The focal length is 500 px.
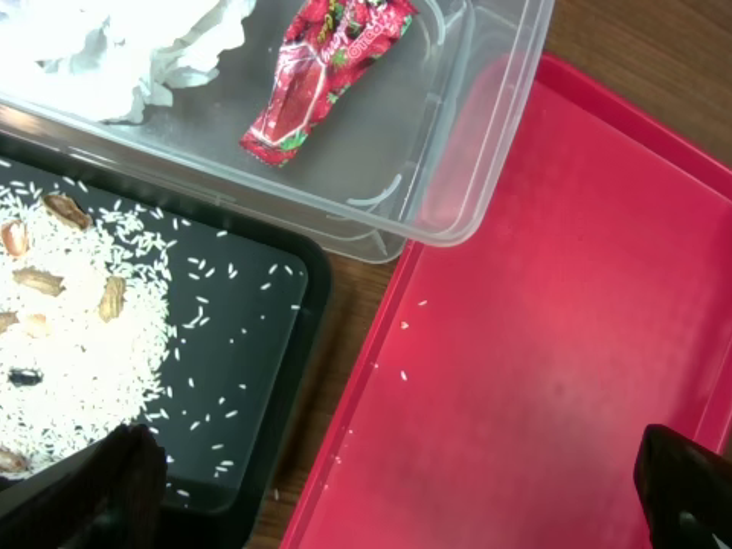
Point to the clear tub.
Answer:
(467, 168)

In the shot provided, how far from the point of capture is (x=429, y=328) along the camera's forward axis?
32.4cm

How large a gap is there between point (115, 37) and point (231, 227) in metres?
0.11

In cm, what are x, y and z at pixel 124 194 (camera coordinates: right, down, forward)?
(-13.4, -4.5, 28.6)

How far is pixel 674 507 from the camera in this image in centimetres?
7.9

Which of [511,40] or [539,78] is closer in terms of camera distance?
[511,40]

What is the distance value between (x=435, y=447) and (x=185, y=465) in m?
0.15

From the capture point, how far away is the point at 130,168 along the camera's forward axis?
283 mm

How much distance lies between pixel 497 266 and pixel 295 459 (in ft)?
0.59

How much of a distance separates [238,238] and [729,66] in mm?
400

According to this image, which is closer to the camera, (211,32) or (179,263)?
(211,32)

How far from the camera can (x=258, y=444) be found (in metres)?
0.30

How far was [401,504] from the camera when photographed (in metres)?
0.32

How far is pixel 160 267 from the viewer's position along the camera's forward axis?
0.29 m

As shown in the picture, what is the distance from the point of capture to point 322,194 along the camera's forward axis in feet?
1.00

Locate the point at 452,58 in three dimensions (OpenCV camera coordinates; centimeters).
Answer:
(5.6, -14.0, 31.8)

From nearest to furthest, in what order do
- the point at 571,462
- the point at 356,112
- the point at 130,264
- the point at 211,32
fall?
the point at 211,32 → the point at 130,264 → the point at 356,112 → the point at 571,462

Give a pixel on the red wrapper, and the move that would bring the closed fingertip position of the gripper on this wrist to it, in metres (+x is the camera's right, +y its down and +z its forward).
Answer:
(321,77), offset (-0.031, -0.148, 0.193)

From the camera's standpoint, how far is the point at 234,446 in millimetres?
301
